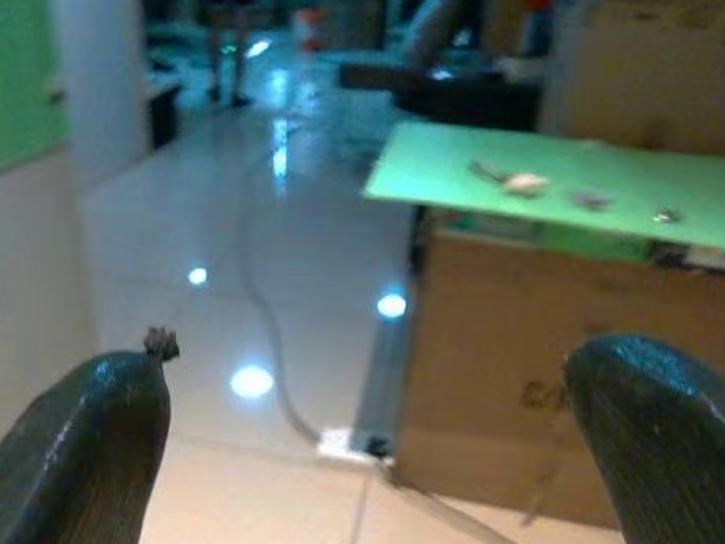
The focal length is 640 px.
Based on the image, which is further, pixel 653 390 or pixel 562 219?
pixel 562 219

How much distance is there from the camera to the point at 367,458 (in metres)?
1.151

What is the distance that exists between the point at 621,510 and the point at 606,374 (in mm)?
19

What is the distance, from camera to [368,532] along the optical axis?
1031 mm

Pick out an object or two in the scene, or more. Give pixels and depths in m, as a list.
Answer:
- keys (521, 180): 0.852 m

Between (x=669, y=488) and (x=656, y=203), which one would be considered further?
(x=656, y=203)

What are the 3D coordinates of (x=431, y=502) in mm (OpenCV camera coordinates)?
(119, 399, 1098)

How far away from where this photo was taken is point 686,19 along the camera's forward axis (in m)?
1.119

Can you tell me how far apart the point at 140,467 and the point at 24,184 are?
0.980m

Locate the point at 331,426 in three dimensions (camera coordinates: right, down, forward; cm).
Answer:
(-6.3, 30.9, 126.2)

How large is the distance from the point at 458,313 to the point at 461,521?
37.1 cm

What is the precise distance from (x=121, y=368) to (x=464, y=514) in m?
1.095

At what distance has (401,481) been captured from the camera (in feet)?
3.711

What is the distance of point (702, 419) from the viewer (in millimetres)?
76

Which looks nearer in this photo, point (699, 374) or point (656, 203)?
point (699, 374)

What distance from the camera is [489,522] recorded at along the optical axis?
3.515 feet

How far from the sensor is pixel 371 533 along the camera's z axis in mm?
1028

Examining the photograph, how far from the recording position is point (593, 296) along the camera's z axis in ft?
3.034
